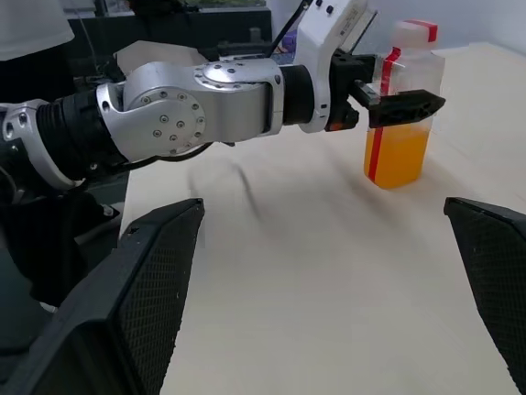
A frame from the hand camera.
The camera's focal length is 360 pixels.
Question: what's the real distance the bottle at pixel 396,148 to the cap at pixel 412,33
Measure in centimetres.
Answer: About 10.9 centimetres.

